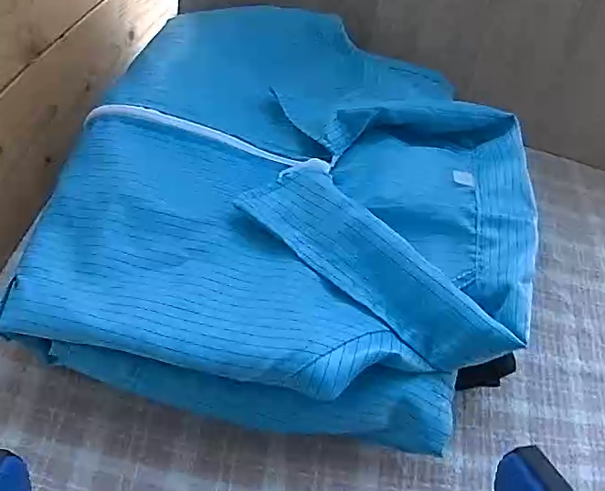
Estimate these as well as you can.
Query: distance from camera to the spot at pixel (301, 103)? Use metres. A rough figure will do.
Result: Close to 0.35 m.
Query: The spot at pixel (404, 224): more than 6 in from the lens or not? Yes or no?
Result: yes
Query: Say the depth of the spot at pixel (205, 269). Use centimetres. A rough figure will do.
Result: Roughly 27 cm from the viewpoint.
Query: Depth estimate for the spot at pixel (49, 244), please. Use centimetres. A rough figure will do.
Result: Somewhere near 27 cm.
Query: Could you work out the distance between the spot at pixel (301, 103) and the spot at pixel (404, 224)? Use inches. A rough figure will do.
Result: Looks like 4 in.
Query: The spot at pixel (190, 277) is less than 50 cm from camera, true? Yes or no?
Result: yes
